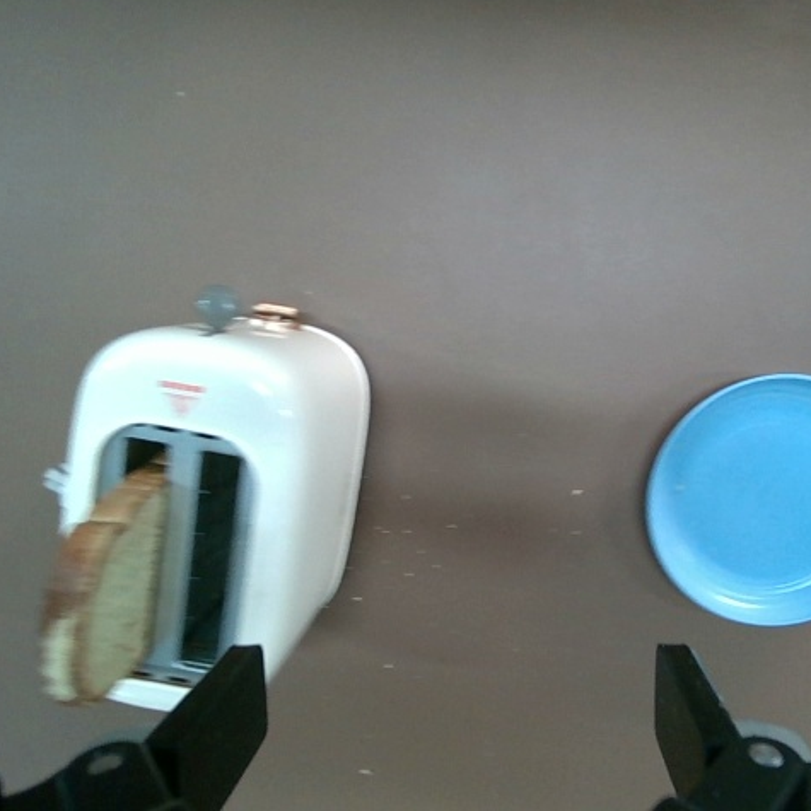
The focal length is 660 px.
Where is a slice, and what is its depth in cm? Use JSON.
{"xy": [101, 593], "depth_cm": 31.8}
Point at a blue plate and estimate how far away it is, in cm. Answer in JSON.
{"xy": [781, 485], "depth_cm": 51.9}
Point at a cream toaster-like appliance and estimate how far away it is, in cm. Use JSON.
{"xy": [253, 402], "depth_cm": 35.0}
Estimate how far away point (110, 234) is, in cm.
49.7
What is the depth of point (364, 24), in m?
0.474
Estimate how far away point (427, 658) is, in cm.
54.8
